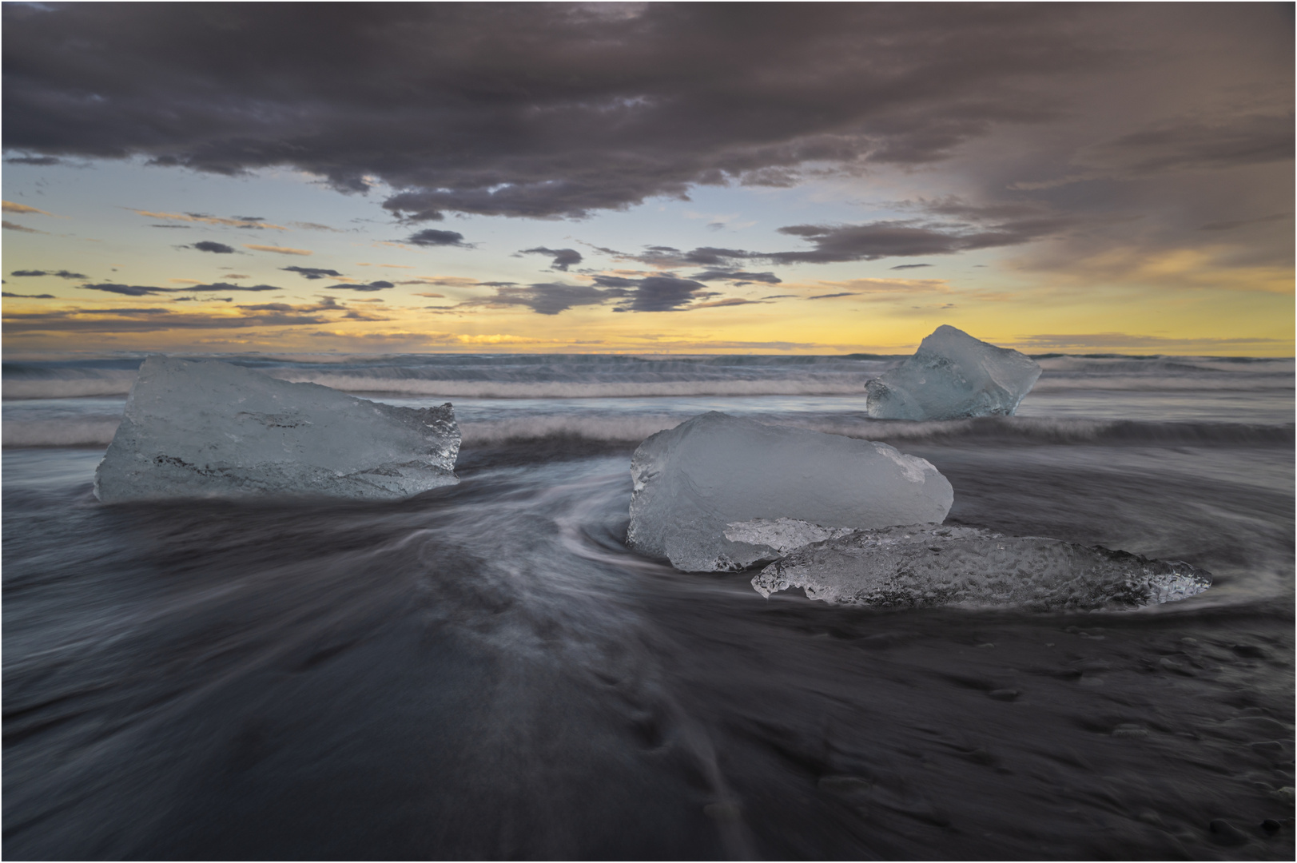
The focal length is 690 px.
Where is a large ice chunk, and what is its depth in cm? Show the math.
Position in the image: (974, 571)
Edges: (760, 571), (1207, 579)
Span in the image = √((1207 − 760)² + (579 − 571)²) = 447 px
Physical span ≈ 160.0 cm
Distance = focal length × physical span ÷ span in the image = 690 × 160.0 ÷ 447 = 247.0 cm
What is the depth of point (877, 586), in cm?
248.2
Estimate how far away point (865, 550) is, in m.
2.525
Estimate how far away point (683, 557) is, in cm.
295.0
